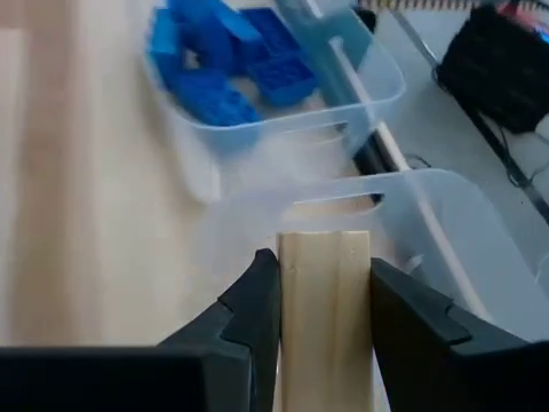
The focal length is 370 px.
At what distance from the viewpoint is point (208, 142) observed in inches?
10.54

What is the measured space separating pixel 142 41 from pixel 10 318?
0.761 ft

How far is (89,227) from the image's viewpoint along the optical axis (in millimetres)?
222

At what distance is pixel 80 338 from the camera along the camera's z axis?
19.0cm

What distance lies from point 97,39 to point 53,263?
0.643ft

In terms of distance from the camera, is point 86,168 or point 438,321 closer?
point 438,321

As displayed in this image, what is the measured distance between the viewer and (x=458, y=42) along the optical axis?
1639 mm

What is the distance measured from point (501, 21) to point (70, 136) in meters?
1.719

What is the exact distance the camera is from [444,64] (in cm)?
175.8

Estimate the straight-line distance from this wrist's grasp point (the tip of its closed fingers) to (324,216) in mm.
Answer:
146

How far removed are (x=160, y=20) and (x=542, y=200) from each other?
68.40 inches

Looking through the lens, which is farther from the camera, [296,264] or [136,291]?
[136,291]

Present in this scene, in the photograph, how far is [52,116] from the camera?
261 mm

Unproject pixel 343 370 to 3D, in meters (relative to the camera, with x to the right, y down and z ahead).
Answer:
(0.018, 0.043, 0.096)

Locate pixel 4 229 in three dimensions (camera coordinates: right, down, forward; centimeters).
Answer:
(-15.0, 1.3, 21.3)

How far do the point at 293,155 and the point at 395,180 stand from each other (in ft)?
0.347

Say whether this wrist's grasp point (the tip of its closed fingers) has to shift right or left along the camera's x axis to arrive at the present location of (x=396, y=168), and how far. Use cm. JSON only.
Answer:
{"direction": "right", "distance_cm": 7.0}

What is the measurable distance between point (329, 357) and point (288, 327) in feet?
0.044

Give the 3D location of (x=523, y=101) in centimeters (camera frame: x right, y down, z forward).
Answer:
(110.6, -46.5, 160.5)

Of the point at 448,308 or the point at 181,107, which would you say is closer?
the point at 448,308

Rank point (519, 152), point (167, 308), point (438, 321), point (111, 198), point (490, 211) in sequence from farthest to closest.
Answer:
1. point (519, 152)
2. point (111, 198)
3. point (167, 308)
4. point (490, 211)
5. point (438, 321)

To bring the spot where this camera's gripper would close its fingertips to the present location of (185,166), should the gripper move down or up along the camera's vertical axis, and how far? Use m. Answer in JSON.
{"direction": "up", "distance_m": 0.046}

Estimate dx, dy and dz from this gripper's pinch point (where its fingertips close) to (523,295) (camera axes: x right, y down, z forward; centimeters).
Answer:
(9.6, 2.1, 5.3)

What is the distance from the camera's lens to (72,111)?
0.266m

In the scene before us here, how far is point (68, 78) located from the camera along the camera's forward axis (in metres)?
0.281

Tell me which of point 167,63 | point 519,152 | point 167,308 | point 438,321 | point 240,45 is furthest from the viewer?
point 519,152

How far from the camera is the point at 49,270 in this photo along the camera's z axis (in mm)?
205
